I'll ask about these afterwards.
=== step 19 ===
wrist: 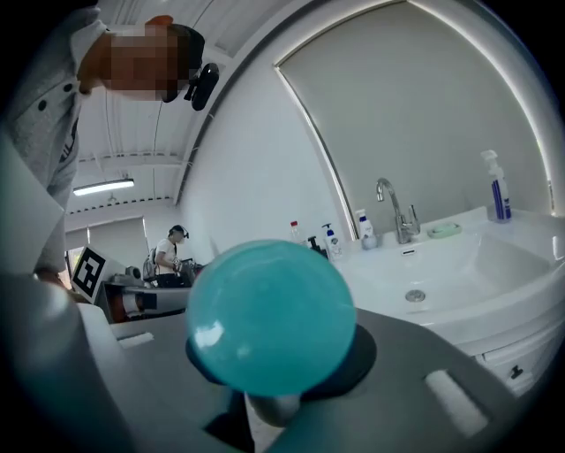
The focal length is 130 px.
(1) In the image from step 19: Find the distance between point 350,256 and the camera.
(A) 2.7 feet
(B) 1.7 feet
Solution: B
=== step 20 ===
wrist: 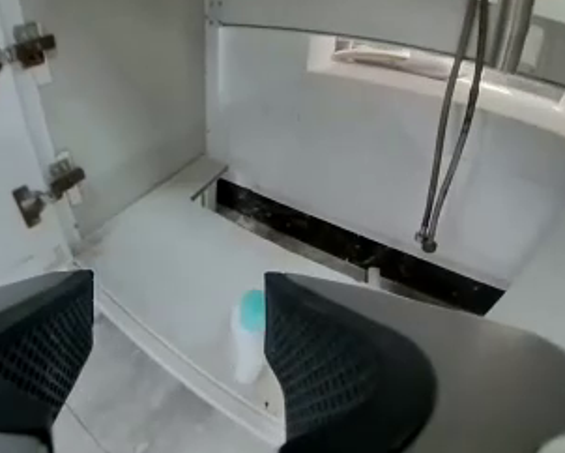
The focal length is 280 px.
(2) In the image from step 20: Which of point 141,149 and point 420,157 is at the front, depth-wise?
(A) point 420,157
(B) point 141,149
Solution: B
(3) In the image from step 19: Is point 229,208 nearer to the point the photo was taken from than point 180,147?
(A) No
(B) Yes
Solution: B
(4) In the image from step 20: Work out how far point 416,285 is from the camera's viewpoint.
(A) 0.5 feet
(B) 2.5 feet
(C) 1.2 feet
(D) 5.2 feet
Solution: B
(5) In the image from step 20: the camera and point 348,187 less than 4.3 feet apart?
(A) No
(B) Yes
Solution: B
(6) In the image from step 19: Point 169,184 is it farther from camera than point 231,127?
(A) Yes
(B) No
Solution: A
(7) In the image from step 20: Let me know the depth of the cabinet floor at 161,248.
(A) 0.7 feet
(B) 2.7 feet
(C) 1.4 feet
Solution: C
